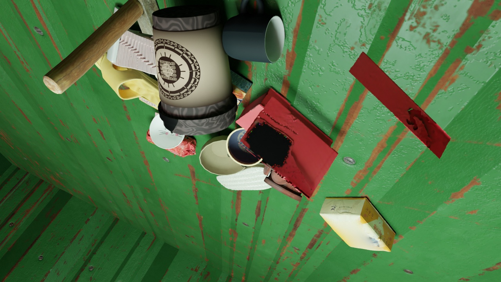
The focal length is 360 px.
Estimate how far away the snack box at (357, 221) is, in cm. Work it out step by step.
Edge pixels: (336, 197), (385, 251)
True span: about 21.9 cm
Span in the image = sqrt((385 - 336)^2 + (251 - 197)^2) = 73 px
Depth = focal length * true span / span in the image = 360 * 21.9 / 73 = 108.0 cm
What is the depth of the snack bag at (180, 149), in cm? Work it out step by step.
Edge pixels: (145, 138), (196, 145)
True span: about 16.9 cm
Span in the image = sqrt((196 - 145)^2 + (145 - 138)^2) = 51 px
Depth = focal length * true span / span in the image = 360 * 16.9 / 51 = 119.3 cm
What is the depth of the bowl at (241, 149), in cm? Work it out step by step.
Edge pixels: (233, 130), (254, 165)
True span: about 11.4 cm
Span in the image = sqrt((254 - 233)^2 + (165 - 130)^2) = 41 px
Depth = focal length * true span / span in the image = 360 * 11.4 / 41 = 100.1 cm
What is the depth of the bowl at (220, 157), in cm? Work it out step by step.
Edge pixels: (212, 138), (232, 174)
True span: about 12.5 cm
Span in the image = sqrt((232 - 212)^2 + (174 - 138)^2) = 41 px
Depth = focal length * true span / span in the image = 360 * 12.5 / 41 = 109.8 cm
